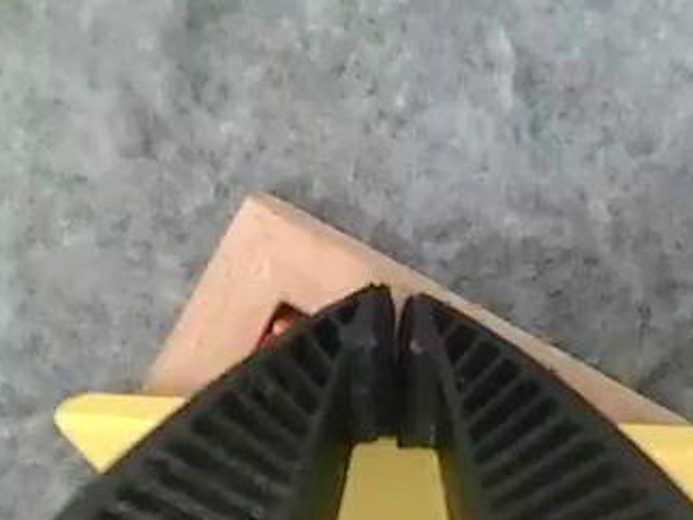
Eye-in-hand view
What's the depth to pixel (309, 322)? roughly 11.8 cm
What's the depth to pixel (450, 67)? roughly 12.9 cm
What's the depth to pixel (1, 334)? roughly 14.3 cm
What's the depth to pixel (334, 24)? roughly 12.9 cm
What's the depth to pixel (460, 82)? roughly 12.9 cm
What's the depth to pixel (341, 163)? roughly 13.3 cm
